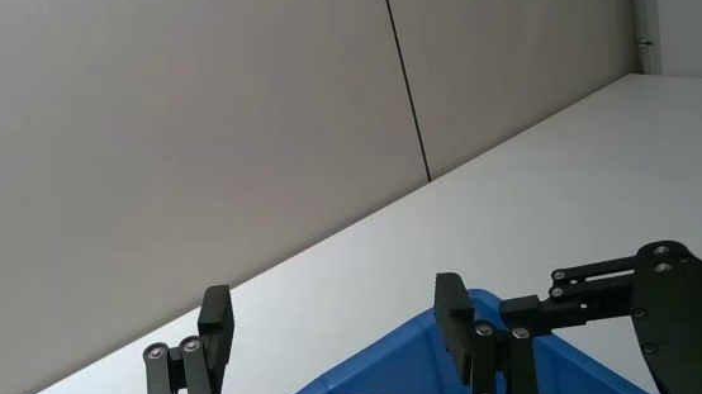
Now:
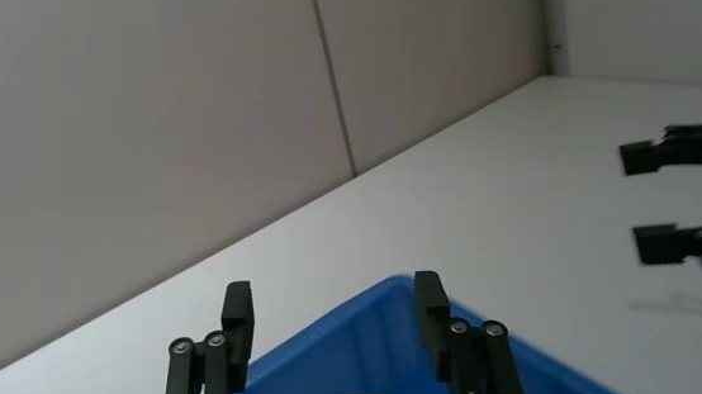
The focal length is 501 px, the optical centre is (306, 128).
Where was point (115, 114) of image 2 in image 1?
[205, 126]
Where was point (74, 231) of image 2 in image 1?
[170, 232]
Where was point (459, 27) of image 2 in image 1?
[538, 27]
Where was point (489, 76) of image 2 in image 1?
[571, 76]
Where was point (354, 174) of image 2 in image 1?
[428, 178]
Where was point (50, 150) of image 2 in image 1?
[149, 159]
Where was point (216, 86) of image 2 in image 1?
[295, 97]
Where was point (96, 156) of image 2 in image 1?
[189, 164]
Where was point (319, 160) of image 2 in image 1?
[395, 165]
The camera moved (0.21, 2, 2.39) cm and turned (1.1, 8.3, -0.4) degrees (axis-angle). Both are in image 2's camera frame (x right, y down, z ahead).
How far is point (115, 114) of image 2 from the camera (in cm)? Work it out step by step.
Same point in image 1: (205, 126)
Lens distortion: small
Corrected for the turn = (205, 126) rotated by (-1.1, -8.3, 0.4) degrees = (127, 135)
Disparity in y = 135 − 114 = 21 px
Pixels from centre = 135 − 128 = 7 px
Depth = (focal length × move down − pixels from centre × move ahead) ÷ disparity = (501 × 2 − 7 × 2.39) ÷ 21 = (1002 − 16.73) ÷ 21 = 985.27 ÷ 21 = 46.9 cm
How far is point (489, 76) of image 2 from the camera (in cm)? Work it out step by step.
Same point in image 1: (571, 76)
Lens distortion: small
Corrected for the turn = (571, 76) rotated by (-1.1, -8.3, 0.4) degrees = (484, 90)
Disparity in y = 90 − 76 = 14 px
Pixels from centre = 90 − 128 = -38 px
Depth = (focal length × move down − pixels from centre × move ahead) ÷ disparity = (501 × 2 − (-38) × 2.39) ÷ 14 = (1002 − (-90.82)) ÷ 14 = 1092.82 ÷ 14 = 78.1 cm
